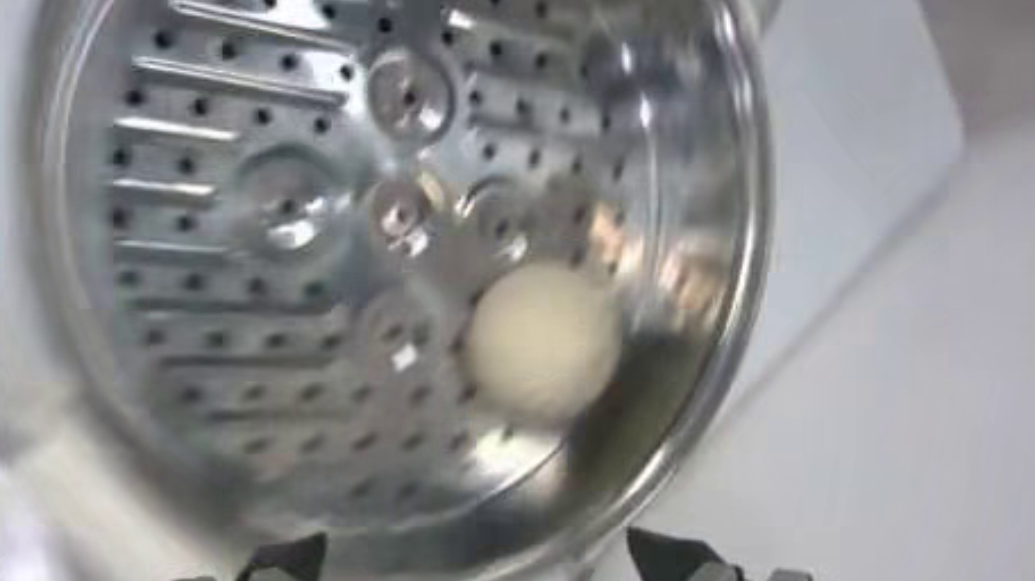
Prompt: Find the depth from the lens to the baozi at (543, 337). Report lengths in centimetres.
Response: 33.3 centimetres

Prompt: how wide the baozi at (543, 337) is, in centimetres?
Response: 7.0 centimetres

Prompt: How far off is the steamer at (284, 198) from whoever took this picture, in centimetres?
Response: 31.4 centimetres

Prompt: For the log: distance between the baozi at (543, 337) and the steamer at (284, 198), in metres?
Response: 0.126 metres

